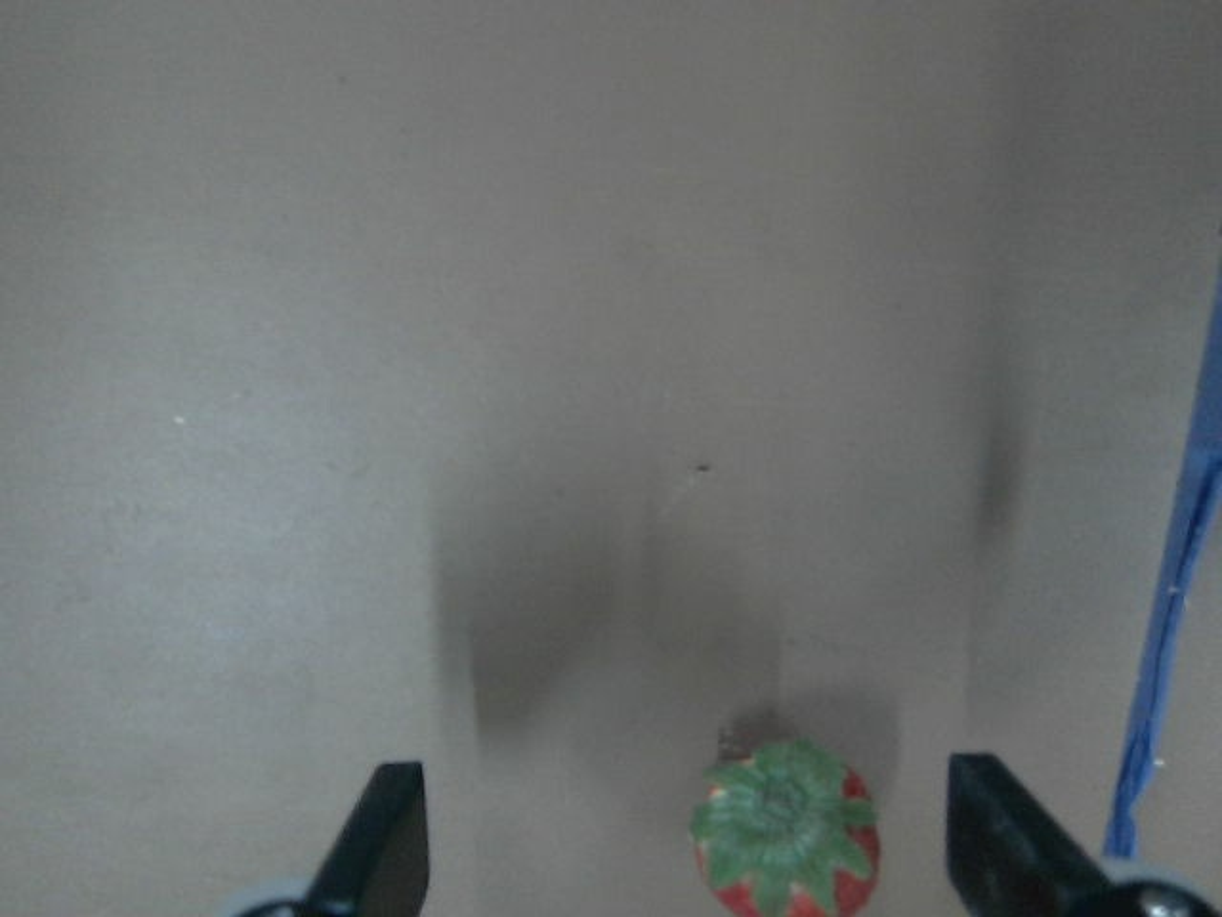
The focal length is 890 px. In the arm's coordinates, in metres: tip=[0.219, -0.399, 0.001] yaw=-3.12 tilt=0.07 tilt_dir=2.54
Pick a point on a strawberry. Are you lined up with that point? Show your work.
Strawberry: at (783, 830)
Going straight down, the gripper lands at: (676, 762)
Error right in the image ≈ 0.015 m
Error up in the image ≈ -0.002 m
Image right, in the arm's axes = (cos(yaw), sin(yaw)) = (cos(-3.12), sin(-3.12)) = (-1.000, -0.022)
Image up, in the arm's axes = (-sin(yaw), cos(yaw)) = (0.022, -1.000)
Move = error right * image right + error up * image up = 0.015 * (-1.000, -0.022) + (-0.002) * (0.022, -1.000) = (-0.015, 0.002) m
Goal = tip + move = (0.219, -0.399) + (-0.015, 0.002) = (0.204, -0.397) m
Length of the move = sqrt((-0.015)^2 + 0.002^2) = 0.015 m
Lined up (within 0.02 m)? 0.015 < 0.02, so yes
